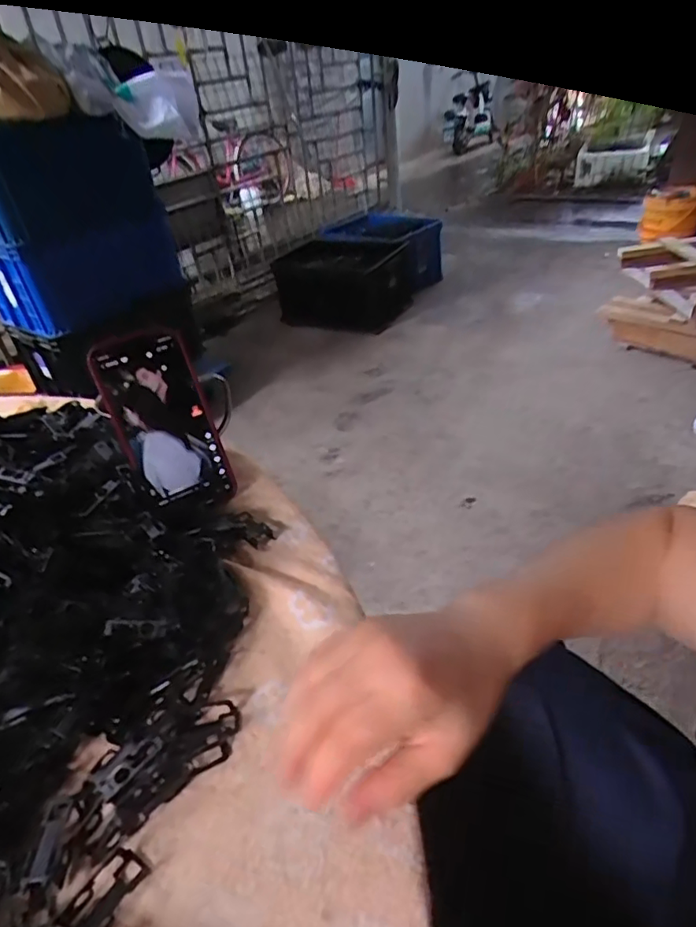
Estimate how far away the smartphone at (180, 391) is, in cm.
46.4
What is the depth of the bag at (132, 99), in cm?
120.5
